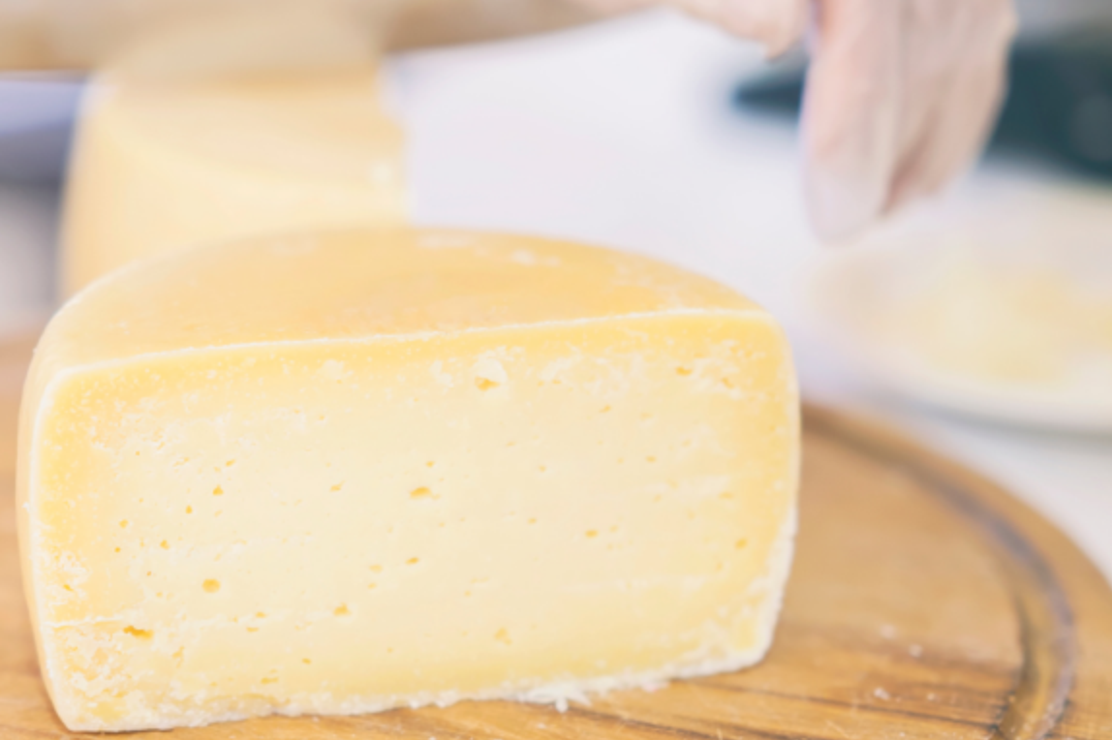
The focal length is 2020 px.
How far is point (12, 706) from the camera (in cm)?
42.9
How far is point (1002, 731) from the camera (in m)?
0.419
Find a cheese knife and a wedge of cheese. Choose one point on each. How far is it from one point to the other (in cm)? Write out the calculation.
Cheese knife: at (194, 6), depth: about 55.0 cm
Wedge of cheese: at (400, 479), depth: about 42.5 cm
Gap in the image plane: about 13.4 cm
Depth gap = 55.0 - 42.5 = 12.5 cm
Distance = sqrt(gap in the image plane^2 + depth gap^2) = sqrt(13.4^2 + 12.5^2) = 18.3 cm
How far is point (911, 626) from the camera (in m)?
0.458
